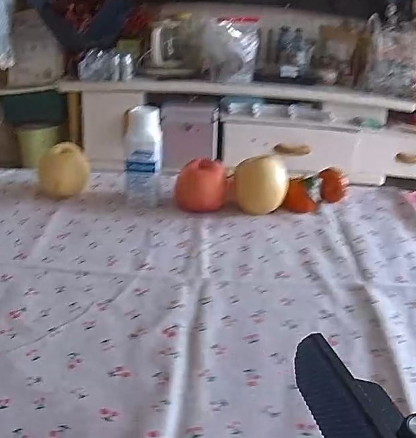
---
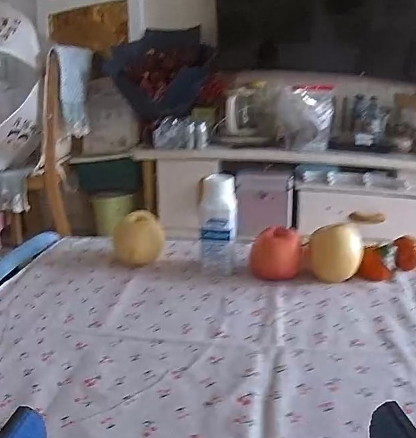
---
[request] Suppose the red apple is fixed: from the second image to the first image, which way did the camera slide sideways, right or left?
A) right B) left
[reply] A
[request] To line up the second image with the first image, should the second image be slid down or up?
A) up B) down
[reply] A
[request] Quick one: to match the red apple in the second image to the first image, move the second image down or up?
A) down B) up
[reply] B
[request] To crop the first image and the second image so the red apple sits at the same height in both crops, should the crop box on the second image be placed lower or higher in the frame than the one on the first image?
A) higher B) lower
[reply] B
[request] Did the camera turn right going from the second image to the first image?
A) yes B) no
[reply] A
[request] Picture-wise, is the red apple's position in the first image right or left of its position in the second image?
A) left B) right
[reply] A
